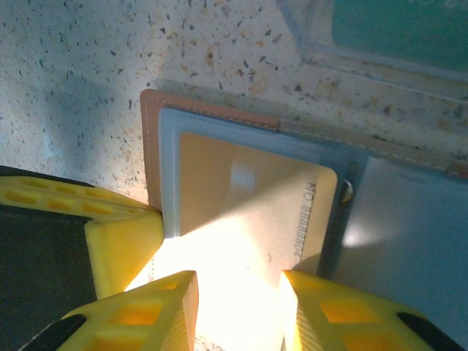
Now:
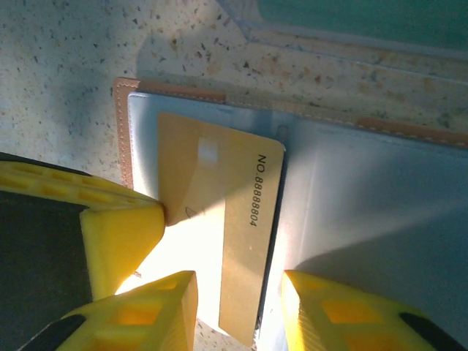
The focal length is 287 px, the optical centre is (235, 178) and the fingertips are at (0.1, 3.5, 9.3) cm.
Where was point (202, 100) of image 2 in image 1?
[251, 125]
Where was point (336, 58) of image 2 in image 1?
[412, 90]
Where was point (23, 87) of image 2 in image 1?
[25, 92]
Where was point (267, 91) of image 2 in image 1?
[322, 119]
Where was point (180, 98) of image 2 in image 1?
[223, 120]
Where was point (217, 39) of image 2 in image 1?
[264, 57]
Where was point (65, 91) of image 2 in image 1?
[75, 99]
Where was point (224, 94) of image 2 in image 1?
[278, 121]
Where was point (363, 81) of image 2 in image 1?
[444, 117]
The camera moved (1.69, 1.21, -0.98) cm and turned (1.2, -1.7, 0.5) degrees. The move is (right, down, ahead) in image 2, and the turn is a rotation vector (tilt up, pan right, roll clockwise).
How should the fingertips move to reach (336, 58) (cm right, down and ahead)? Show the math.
Same point in image 1: (412, 90)
Lens distortion: small
With the camera's turn undone = (412, 90) rotated by (-1.2, 1.7, -0.5) degrees = (422, 93)
Parallax in x = 422 - 336 = 86 px
Pixels from centre = 422 - 235 = 187 px
Depth = (focal length × move right - pixels from centre × move ahead) / parallax = (287 × 1.69 - 187 × (-0.98)) / 86 = (485.03 - (-183.26)) / 86 = 668.29 / 86 = 7.8 cm
Right of the camera = (x - centre x) × depth / focal length = (336 - 235) × 7.8 / 287 = 2.7 cm
Down from the camera = (y - centre y) × depth / focal length = (58 - 178) × 7.8 / 287 = -3.3 cm
From the fingertips = (right, down, depth) - fingertips = (2.7, -3.3, 7.8) - (0.1, 3.5, 9.3) = (2.6, -6.8, -1.5) cm
If I closed now, would that point be between the fingertips? no
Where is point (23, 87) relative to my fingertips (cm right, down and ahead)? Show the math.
Same point in image 1: (25, 92)
Lens distortion: small
With the camera's turn undone = (25, 92) rotated by (-1.2, 1.7, -0.5) degrees = (38, 102)
Parallax in x = 38 - 23 = 15 px
Pixels from centre = 38 - 235 = -197 px
Depth = (focal length × move right - pixels from centre × move ahead) / parallax = (287 × 1.69 - (-197) × (-0.98)) / 15 = (485.03 - 193.06) / 15 = 291.97 / 15 = 19.5 cm
Right of the camera ≈ -14.6 cm
Down from the camera ≈ -6.3 cm
From the fingertips = (right, down, depth) - fingertips = (-14.6, -6.3, 19.5) - (0.1, 3.5, 9.3) = (-14.7, -9.8, 10.2) cm
If I closed now, would that point be between the fingertips? no
